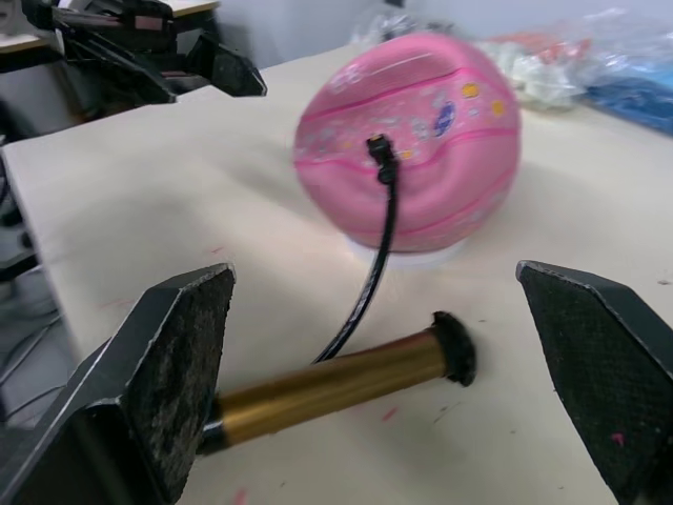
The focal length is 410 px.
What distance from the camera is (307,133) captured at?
0.348 m

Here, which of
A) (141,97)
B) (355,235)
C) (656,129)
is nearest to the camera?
(141,97)

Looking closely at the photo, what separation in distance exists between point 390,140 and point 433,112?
43 millimetres

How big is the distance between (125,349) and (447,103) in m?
0.282

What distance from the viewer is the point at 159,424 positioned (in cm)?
6.3

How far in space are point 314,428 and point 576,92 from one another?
0.540 m

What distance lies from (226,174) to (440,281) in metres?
0.307

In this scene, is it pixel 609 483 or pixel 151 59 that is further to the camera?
pixel 151 59

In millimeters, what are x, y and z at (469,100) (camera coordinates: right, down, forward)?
(91, -102, 281)

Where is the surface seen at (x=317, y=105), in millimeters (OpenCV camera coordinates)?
(-16, -121, 348)

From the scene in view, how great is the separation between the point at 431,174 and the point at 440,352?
12.1 centimetres

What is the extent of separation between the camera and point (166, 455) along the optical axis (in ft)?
0.212

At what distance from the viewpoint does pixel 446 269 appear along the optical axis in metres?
0.331

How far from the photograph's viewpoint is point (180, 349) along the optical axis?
0.070 m

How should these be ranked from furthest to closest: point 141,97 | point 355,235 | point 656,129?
point 656,129 > point 355,235 > point 141,97

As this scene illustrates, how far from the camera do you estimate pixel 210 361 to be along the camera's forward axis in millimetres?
85

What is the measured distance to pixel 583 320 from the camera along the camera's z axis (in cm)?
7.6

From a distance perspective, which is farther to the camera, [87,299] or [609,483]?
[87,299]

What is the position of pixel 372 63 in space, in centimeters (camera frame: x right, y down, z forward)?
(2.9, -14.7, 32.7)

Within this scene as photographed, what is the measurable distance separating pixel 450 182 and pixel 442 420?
149 millimetres

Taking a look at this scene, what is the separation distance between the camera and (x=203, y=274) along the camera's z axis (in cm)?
8.7

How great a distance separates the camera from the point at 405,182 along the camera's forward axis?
0.295 metres

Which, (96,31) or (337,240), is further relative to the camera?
(337,240)
